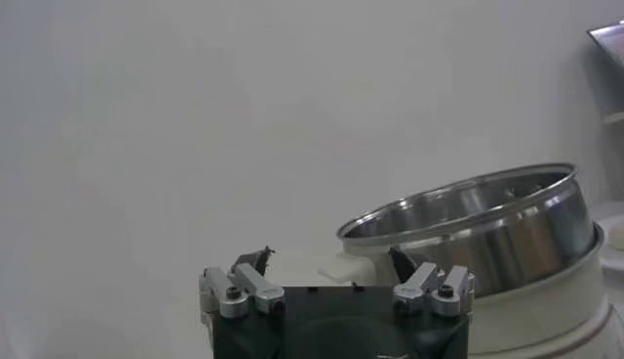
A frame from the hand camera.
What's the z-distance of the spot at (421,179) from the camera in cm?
76.1 cm

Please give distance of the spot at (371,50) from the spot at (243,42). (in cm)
28.8 cm

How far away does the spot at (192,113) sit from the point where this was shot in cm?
62.8 cm

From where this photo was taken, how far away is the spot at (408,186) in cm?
75.2 cm

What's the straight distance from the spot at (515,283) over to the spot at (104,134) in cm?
67.1 cm

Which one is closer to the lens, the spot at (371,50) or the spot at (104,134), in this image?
the spot at (104,134)

